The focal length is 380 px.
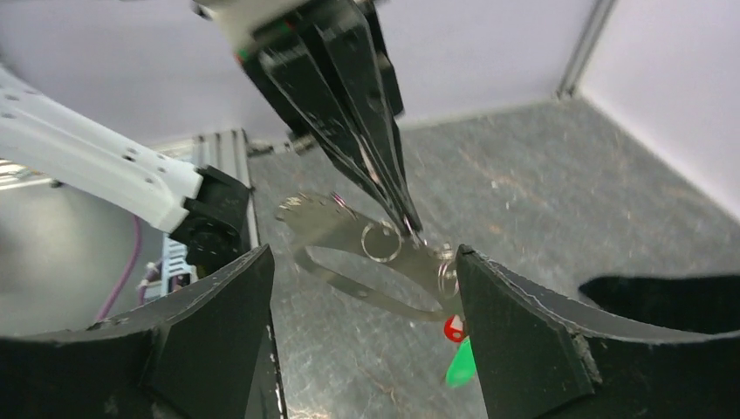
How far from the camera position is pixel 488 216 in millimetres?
573

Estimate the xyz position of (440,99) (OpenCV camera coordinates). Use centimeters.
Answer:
(15.2, -23.5, 79.5)

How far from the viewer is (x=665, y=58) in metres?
0.652

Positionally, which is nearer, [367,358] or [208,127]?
[367,358]

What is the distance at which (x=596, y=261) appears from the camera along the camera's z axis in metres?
0.518

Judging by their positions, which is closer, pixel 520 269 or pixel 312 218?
pixel 312 218

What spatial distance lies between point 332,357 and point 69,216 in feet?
1.505

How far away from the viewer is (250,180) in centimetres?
62.1

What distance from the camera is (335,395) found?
0.399m

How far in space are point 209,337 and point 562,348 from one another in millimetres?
77

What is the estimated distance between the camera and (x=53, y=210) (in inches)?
22.33

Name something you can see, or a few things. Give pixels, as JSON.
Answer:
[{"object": "green key", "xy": [462, 361]}, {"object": "keyring", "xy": [394, 256]}, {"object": "red key", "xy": [454, 330]}]

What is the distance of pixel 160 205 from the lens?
366 mm

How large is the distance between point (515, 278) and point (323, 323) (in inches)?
14.92

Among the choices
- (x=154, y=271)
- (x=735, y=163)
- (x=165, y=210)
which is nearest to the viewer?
(x=165, y=210)

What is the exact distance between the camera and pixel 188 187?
1.262ft

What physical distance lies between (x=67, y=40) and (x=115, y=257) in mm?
316

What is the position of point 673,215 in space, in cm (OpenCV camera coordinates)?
(47.1, 0.7, 57.7)
